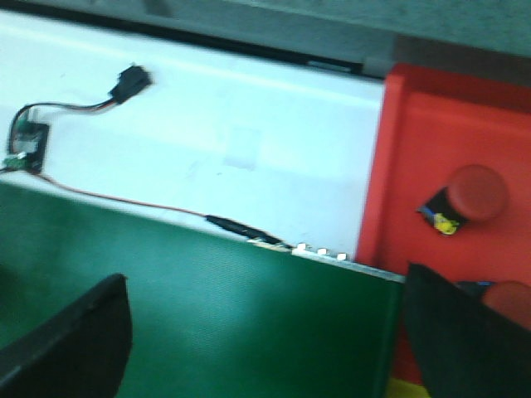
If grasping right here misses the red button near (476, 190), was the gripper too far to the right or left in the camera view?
Left.
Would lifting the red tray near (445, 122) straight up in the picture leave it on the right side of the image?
Yes.
